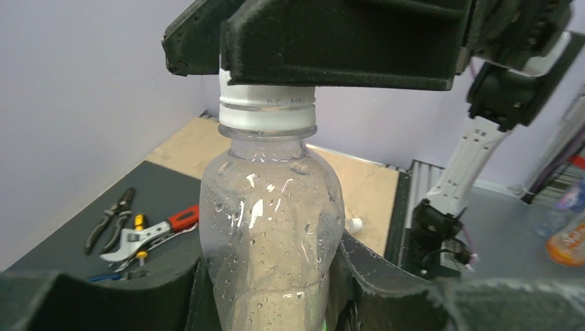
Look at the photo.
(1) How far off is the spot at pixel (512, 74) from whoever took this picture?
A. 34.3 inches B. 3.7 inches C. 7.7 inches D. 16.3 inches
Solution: D.
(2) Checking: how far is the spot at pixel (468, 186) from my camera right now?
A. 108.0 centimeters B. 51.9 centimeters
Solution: B.
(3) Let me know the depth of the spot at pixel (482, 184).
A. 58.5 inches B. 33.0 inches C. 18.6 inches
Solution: B.
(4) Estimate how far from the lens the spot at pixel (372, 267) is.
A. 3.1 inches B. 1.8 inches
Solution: A.
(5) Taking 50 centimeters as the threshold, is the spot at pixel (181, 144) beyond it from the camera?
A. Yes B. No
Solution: A.
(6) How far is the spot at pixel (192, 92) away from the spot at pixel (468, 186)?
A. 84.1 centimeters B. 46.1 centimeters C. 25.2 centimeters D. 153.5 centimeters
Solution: A.
